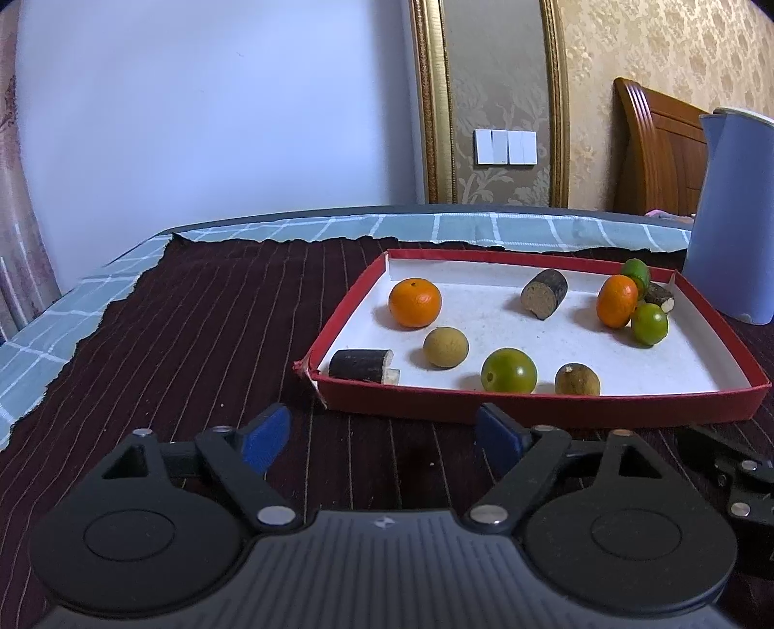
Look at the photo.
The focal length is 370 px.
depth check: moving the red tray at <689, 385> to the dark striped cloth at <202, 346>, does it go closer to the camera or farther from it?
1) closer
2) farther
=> 2
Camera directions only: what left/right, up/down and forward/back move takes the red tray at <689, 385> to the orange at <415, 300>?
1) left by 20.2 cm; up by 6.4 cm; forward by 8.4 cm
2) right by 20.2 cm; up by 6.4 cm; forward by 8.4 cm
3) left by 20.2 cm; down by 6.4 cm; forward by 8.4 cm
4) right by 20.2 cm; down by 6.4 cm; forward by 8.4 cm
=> 1
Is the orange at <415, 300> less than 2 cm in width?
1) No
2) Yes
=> 1
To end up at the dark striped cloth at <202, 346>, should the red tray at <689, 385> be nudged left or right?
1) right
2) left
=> 2
